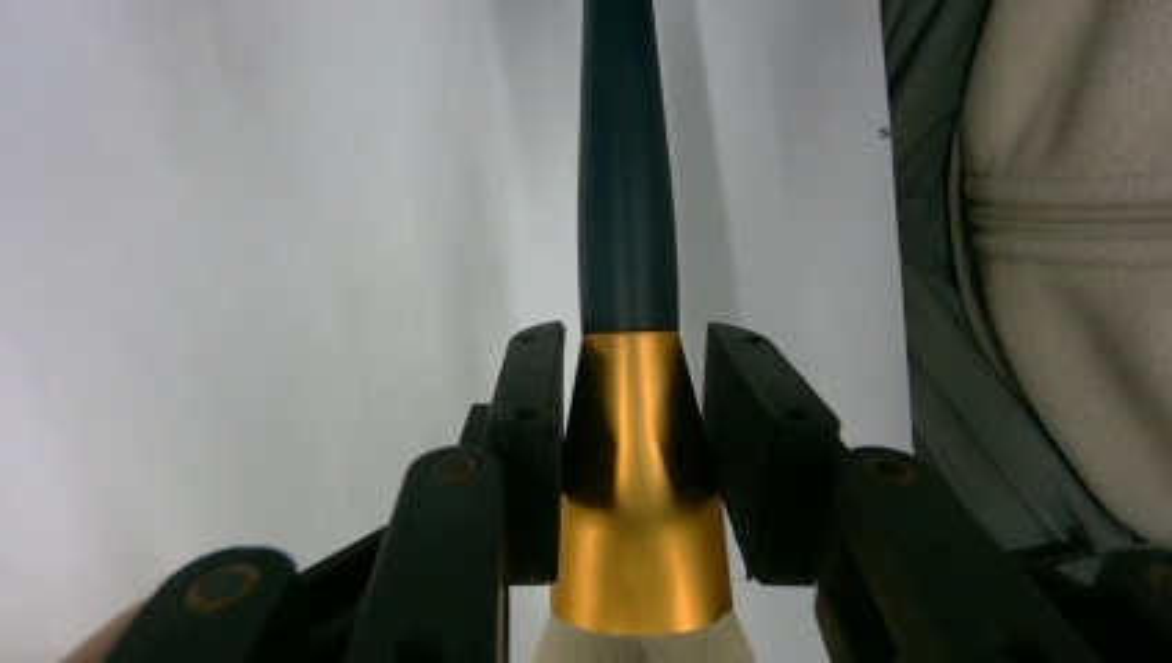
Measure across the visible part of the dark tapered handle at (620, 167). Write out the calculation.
Real size ≈ 1.3 cm
Edge pixels: (581, 167), (667, 167)
Apparent size = 667 - 581 = 86 px
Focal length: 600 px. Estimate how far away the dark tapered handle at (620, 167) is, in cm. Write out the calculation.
Distance = focal length × real size / apparent size = 600 × 1.3 / 86 = 9.1 cm
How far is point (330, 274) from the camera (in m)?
0.18
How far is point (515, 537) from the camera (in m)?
0.07
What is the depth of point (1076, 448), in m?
0.23
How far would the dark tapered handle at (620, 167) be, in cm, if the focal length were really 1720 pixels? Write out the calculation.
Distance = focal length × real size / apparent size = 1720 × 1.3 / 86 = 26.0 cm
